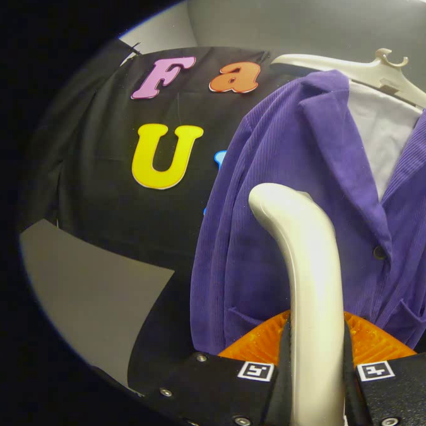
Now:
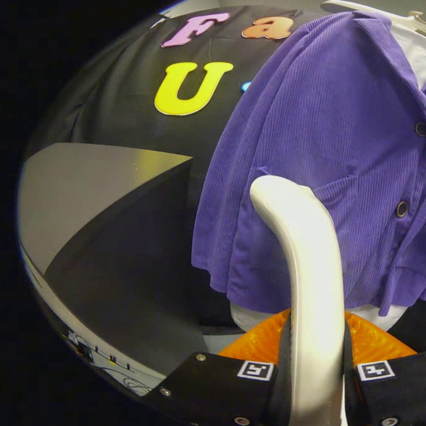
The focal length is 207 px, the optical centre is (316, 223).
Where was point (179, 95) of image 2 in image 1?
[155, 165]
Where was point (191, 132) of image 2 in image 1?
[172, 208]
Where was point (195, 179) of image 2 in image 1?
[182, 253]
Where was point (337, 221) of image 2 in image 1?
hidden
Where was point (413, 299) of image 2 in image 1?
hidden
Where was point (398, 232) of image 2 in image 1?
hidden
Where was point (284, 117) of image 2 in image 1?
[240, 259]
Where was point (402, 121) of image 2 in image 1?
[358, 243]
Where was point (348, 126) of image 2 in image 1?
hidden
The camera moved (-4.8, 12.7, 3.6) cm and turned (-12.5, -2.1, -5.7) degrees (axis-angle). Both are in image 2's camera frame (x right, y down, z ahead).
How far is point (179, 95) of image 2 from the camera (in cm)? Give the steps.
In image 1: (155, 165)
Lens distortion: too large to triangulate
Depth by eye: about 52.8 cm
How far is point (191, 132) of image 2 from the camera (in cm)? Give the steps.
In image 1: (172, 208)
Lens distortion: too large to triangulate
Depth by eye: about 62.0 cm
